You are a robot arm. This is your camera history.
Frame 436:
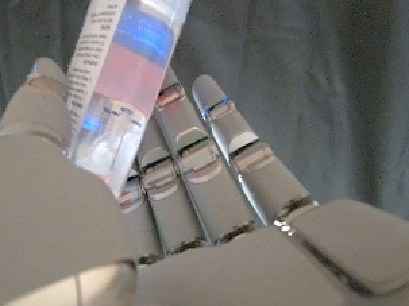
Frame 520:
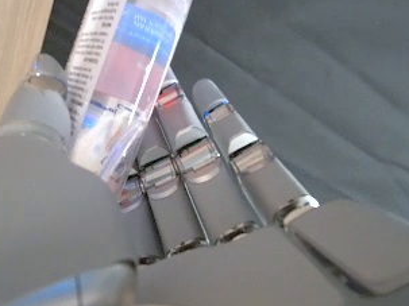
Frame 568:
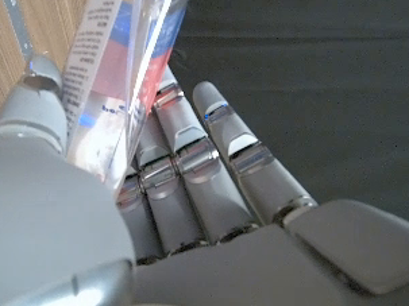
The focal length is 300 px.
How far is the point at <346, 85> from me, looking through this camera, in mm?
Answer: 585
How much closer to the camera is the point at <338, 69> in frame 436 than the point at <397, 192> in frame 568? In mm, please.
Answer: 201
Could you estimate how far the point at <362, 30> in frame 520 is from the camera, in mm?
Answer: 508
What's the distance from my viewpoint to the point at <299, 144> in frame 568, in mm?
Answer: 676
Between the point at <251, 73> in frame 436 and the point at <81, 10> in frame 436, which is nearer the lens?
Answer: point at <81, 10> in frame 436
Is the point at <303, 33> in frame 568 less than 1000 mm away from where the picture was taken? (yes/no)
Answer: Yes.
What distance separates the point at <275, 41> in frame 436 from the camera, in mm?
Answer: 513
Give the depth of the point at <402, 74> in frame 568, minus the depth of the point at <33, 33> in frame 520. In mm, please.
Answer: 104
